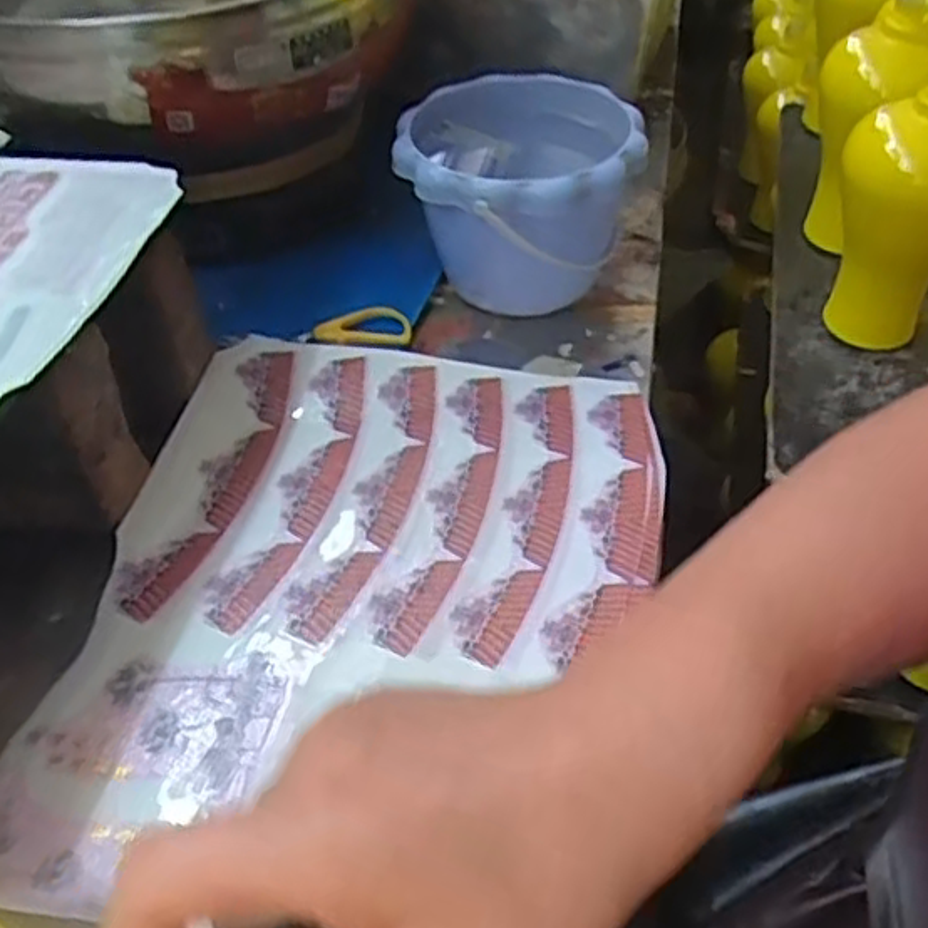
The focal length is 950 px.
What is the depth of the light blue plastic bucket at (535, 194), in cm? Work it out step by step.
Endpoints: (391, 166), (646, 166)
Real span ≈ 17.1 cm
Apparent span = 646 - 391 = 255 px
Depth = focal length · real span / apparent span = 950 · 17.1 / 255 = 63.7 cm
